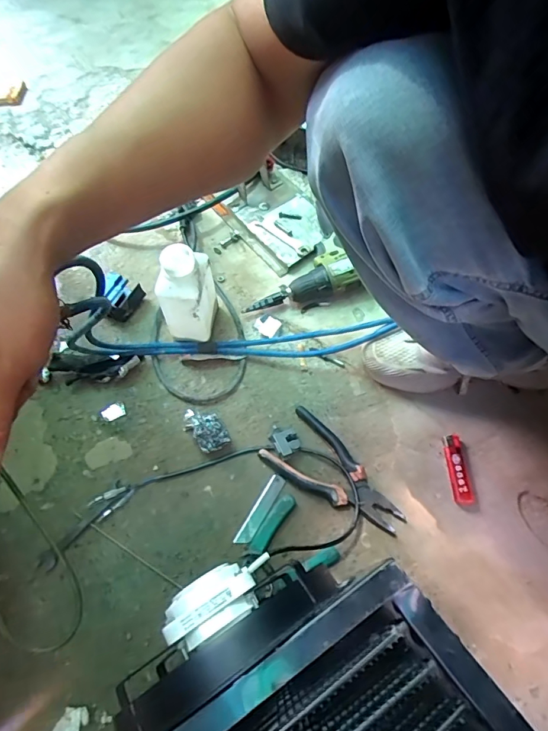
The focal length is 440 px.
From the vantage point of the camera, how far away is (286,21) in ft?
0.837

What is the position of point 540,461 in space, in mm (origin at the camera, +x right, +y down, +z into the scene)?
(342, 123, 567)

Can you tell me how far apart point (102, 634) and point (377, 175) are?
53.1cm

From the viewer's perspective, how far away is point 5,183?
0.862 meters

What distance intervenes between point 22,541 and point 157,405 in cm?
22.8

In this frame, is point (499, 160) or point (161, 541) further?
point (161, 541)

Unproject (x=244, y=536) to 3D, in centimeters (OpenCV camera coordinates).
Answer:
(-3.6, 20.9, 53.9)

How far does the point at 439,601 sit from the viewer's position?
0.499m

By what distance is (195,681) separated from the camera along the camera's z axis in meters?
0.293

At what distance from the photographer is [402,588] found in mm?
311

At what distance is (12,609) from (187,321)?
1.310ft

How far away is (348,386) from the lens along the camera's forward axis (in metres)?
0.633

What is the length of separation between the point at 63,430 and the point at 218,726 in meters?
0.435

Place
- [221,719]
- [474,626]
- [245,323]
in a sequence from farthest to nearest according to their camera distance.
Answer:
[245,323]
[474,626]
[221,719]

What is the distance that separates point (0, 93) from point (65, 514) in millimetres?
997

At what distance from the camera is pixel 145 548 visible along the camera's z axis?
1.750 feet

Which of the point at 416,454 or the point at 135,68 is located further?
the point at 135,68

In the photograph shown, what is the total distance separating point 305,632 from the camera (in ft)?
0.989

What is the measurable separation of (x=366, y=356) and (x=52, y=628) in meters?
0.499

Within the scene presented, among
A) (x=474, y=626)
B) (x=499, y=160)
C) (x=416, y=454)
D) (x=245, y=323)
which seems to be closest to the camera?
(x=499, y=160)

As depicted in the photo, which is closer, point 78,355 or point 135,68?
point 78,355

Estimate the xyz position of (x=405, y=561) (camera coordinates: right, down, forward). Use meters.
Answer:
(0.156, 0.231, 0.521)

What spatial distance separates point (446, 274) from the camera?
12.43 inches
